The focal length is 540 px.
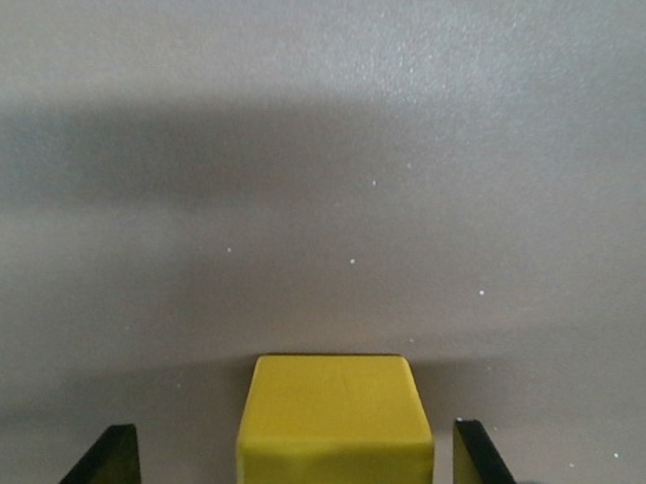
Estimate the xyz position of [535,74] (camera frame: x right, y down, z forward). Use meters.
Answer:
(0.064, -0.050, 0.158)

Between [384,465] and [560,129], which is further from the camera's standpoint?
[560,129]

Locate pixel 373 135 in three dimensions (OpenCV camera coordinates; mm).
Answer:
(15, -32, 162)

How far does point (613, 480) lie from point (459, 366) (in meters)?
0.073

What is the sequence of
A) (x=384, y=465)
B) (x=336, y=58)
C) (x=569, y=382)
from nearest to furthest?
(x=384, y=465) → (x=336, y=58) → (x=569, y=382)

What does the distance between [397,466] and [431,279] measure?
0.202 feet

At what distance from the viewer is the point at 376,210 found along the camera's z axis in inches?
6.59

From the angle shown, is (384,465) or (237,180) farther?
(237,180)

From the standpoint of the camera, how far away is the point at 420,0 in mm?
154

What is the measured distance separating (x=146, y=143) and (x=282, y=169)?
0.137 ft

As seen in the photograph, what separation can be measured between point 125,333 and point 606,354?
0.526 feet

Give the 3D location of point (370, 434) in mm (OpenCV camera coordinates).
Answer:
(12, 49, 135)

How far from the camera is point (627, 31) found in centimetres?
15.6

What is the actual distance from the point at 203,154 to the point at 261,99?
0.080ft

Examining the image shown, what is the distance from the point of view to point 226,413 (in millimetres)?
183

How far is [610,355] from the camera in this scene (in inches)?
7.02

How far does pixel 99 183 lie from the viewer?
0.544ft

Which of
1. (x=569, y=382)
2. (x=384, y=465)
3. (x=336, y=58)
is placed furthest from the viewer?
(x=569, y=382)

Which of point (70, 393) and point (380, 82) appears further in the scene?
point (70, 393)

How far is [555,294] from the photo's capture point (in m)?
0.174

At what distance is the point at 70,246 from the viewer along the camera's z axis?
170 millimetres

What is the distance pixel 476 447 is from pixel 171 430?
10.5 cm

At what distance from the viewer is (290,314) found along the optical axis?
0.175 metres
